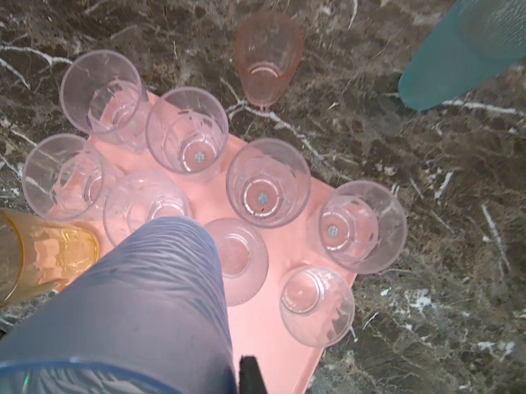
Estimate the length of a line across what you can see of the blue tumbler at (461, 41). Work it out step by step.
Actual size ≈ 7.4 cm
Opposite edges: (440, 21), (497, 75)
Apparent size = √((497 − 440)² + (75 − 21)²) = 79 px
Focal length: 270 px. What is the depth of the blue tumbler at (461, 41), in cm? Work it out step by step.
Distance from the camera = focal length × actual size / apparent size = 270 × 7.4 / 79 = 25.3 cm
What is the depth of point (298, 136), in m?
0.360
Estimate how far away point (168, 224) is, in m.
0.169
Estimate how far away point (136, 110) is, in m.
0.270
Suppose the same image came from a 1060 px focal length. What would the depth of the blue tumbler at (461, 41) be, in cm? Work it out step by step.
Distance from the camera = focal length × actual size / apparent size = 1060 × 7.4 / 79 = 99.3 cm
